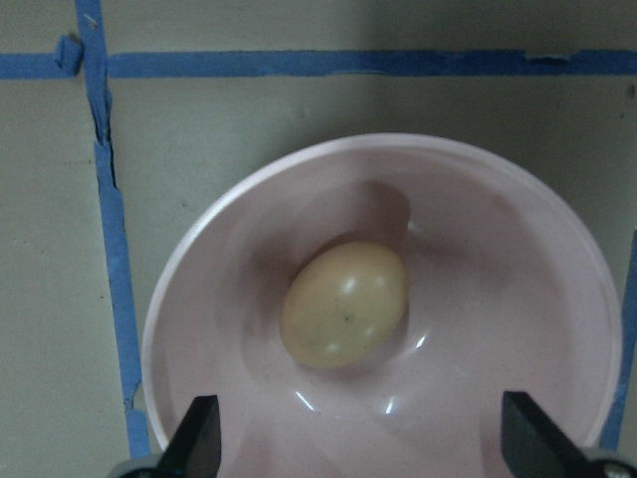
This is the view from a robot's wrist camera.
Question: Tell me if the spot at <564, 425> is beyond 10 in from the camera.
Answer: No

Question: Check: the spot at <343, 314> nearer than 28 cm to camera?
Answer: Yes

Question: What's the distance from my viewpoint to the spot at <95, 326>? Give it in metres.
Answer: 0.214

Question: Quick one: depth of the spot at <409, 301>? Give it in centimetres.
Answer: 20.5

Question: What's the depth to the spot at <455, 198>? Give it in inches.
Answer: 6.7

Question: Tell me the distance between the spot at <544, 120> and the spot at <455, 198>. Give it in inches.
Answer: 2.5

